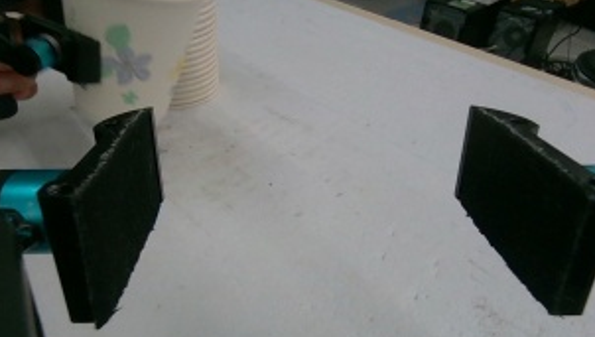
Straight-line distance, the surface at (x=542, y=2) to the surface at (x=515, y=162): 75.9 in.
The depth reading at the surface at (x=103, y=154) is 3.2 in.
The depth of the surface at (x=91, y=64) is 7.8 in.
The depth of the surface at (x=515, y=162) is 3.4 in.
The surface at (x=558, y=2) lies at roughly 66.1 in from the camera.
